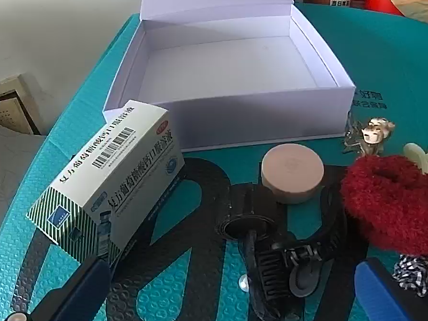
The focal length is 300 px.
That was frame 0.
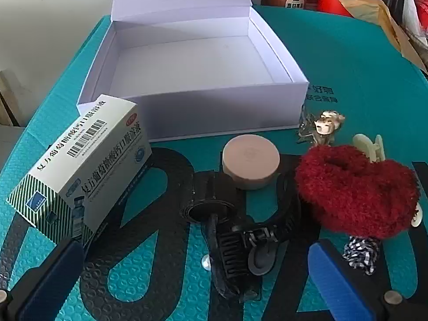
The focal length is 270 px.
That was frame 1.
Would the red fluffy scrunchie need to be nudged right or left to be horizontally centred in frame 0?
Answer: Left
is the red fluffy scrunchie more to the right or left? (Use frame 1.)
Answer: Right
